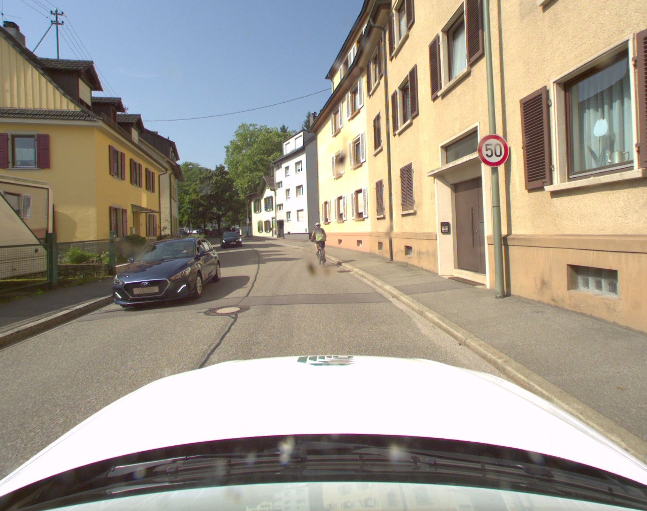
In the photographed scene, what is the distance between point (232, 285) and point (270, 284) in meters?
1.12

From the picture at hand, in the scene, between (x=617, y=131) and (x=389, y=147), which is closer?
(x=617, y=131)

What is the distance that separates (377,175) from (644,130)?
11.7m

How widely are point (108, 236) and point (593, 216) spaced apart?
16322mm

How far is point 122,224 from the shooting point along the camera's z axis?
16167 millimetres

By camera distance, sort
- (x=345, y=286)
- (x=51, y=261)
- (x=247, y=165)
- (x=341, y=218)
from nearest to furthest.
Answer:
(x=345, y=286) < (x=51, y=261) < (x=341, y=218) < (x=247, y=165)

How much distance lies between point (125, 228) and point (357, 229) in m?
11.8

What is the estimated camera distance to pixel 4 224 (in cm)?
916

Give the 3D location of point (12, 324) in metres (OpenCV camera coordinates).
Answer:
(-5.47, 1.19, 6.09)

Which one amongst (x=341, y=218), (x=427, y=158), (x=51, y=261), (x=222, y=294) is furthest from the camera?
(x=341, y=218)

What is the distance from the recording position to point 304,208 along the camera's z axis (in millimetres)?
38737

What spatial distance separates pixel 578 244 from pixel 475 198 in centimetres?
345

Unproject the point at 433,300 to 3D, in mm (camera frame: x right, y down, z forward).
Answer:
(2056, 817, 6546)

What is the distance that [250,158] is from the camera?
5977 cm

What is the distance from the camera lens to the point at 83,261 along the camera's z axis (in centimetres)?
1295

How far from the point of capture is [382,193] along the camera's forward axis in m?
14.5

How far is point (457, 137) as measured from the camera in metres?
8.01

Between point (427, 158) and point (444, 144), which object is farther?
point (427, 158)

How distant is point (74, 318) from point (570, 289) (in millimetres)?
8918

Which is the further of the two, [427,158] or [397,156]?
[397,156]

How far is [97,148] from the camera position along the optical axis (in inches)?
534

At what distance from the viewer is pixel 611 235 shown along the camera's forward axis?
426 centimetres

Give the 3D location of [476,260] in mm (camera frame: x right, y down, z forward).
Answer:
(3621, 88, 8173)
